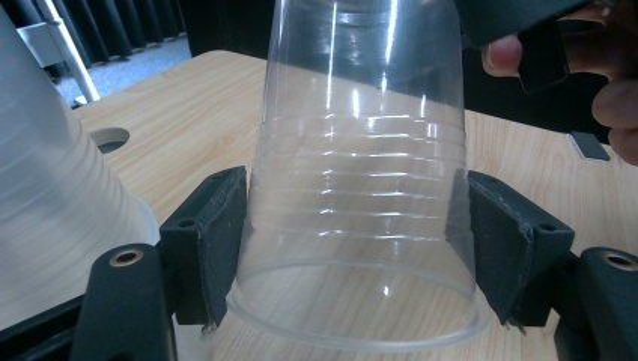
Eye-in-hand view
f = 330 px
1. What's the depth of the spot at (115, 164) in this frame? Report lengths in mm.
That's 294 mm.
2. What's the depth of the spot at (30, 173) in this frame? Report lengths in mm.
That's 75 mm.
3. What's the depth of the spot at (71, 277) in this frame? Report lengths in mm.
That's 87 mm.
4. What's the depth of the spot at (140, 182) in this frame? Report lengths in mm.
That's 276 mm.
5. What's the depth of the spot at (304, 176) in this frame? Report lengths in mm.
That's 78 mm.
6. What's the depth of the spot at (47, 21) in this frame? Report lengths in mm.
That's 1264 mm.
